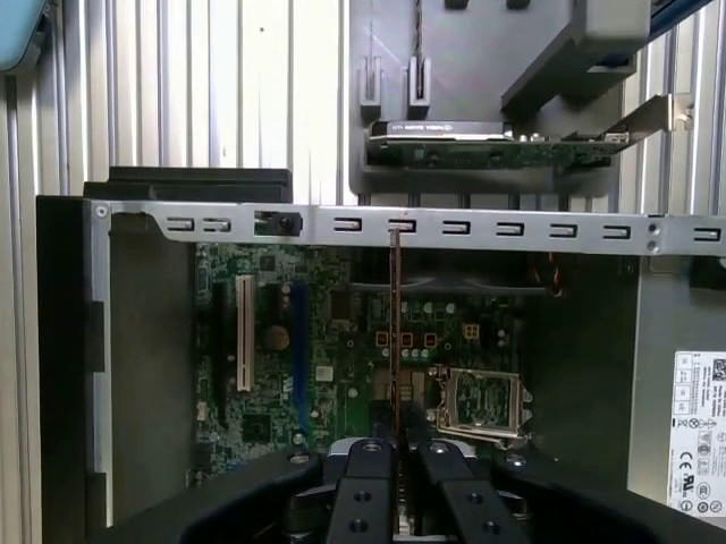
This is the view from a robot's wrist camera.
Please report the distance between the lens and pixel (521,107). (in cm)
Close to 32.8 centimeters.
If you measured straight from pixel (648,103) to pixel (386,137) with a ruler, what would you get (cm)?
14.6 centimeters or so.
Give an estimate of the distance between pixel (69,232) and pixel (91,139). (in cm)
About 20.5 centimeters, straight-line.
What distance is pixel (91,139) from the camera at (cm)?
Close to 34.6 centimeters.
Report the depth value at pixel (648,103). (in cm)
24.3 centimeters or so.
Okay, pixel (398,169) versus pixel (386,137): which one's closer to the camera?
pixel (386,137)
